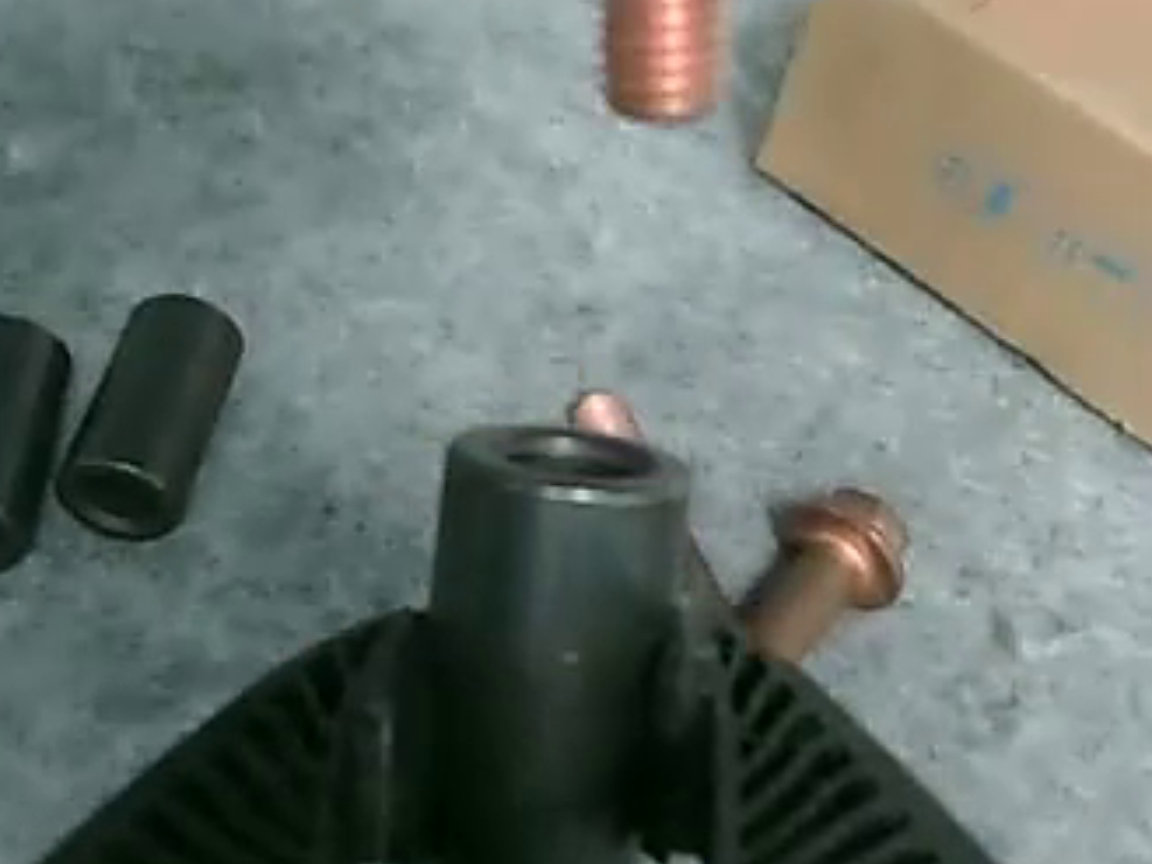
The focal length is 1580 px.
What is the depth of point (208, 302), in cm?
23.8
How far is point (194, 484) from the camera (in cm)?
23.1
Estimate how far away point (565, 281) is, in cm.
27.4
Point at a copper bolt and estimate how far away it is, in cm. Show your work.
Pixel: (838, 564)
Opposite edges: (783, 513), (846, 610)
Apparent span = √((846 − 783)² + (610 − 513)²) = 116 px
Physical span ≈ 1.8 cm
Distance = focal length × physical span ÷ apparent span = 1580 × 1.8 ÷ 116 = 24.5 cm
